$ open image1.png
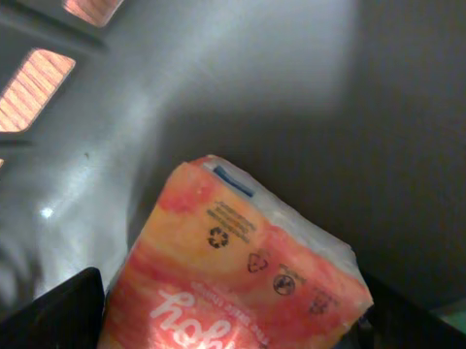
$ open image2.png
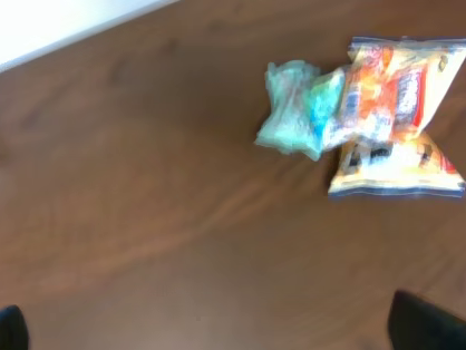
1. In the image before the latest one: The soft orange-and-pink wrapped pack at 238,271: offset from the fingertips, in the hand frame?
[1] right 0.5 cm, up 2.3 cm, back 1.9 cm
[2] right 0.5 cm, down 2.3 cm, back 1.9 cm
[1] right 0.5 cm, up 2.3 cm, back 1.9 cm
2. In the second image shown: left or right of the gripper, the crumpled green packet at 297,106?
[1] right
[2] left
[1] right
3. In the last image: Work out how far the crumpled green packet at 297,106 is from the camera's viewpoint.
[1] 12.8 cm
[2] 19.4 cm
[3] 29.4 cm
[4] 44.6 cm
[4] 44.6 cm
